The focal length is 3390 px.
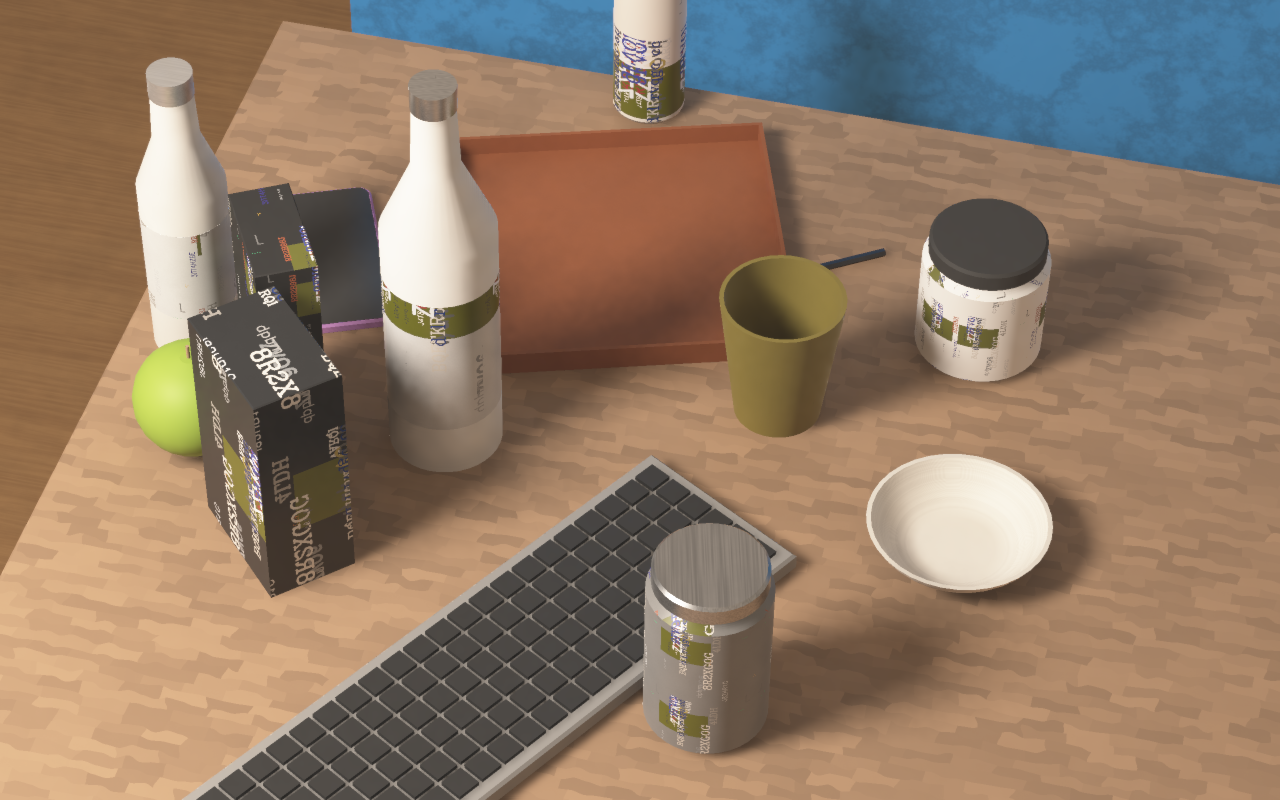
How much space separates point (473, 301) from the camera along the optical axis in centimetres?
215.1

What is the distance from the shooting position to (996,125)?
2737mm

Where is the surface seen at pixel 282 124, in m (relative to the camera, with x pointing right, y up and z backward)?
(-0.264, 0.203, -2.501)

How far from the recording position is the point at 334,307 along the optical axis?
7.710 feet

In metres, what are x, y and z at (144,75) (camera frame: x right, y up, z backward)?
(-0.573, 0.375, -3.913)

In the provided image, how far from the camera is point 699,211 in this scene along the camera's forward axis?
2434 millimetres

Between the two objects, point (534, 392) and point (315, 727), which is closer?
point (315, 727)

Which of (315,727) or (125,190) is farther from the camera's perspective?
(125,190)

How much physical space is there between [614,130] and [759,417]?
31.1 cm

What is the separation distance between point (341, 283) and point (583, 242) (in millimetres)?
176

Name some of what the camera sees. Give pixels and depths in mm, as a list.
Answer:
- jar (983,290): 2257 mm
- tray (622,240): 2411 mm

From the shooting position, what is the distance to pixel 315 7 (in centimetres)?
400.6

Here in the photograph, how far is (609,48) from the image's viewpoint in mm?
2778

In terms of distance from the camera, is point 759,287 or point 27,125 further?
point 27,125

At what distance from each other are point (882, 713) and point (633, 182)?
519 mm

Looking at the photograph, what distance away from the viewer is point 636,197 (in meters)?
2.444

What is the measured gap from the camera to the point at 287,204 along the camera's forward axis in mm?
2172

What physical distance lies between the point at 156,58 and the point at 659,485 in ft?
6.109
